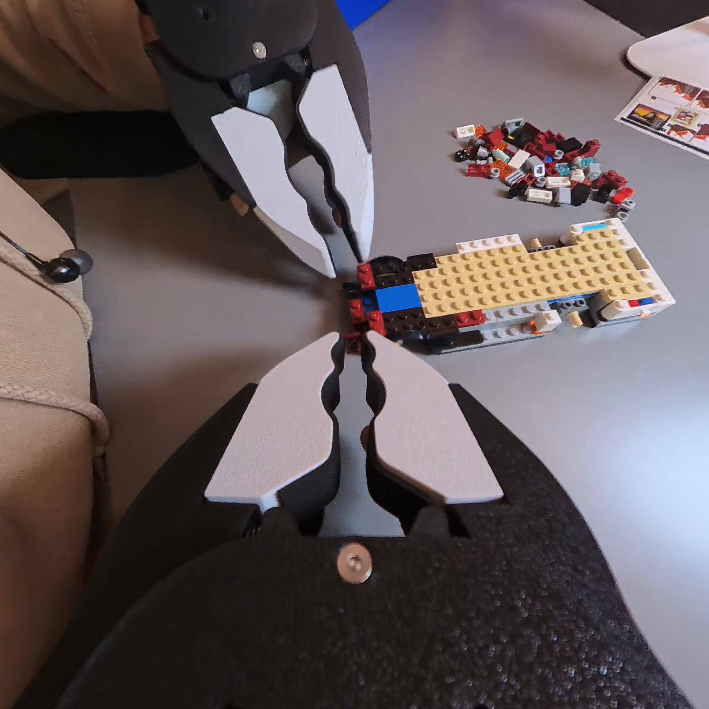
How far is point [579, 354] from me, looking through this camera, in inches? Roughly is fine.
7 in
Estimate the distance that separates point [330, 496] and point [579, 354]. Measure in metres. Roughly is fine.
0.17 m
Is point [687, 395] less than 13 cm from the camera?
Nope
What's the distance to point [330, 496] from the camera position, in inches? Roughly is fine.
3 in
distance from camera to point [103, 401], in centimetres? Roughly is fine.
17 cm
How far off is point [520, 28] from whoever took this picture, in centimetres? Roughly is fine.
31 cm
